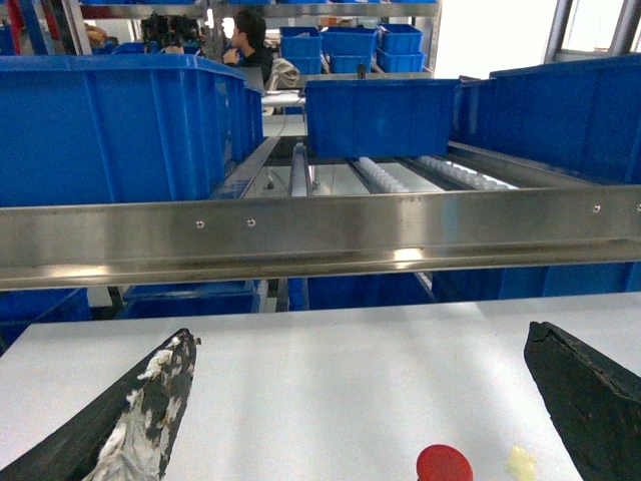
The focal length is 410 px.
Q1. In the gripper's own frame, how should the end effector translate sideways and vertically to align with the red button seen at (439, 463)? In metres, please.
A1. 0.066 m to the right / 0.201 m down

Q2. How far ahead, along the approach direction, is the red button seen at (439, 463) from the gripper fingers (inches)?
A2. about 3.6 in

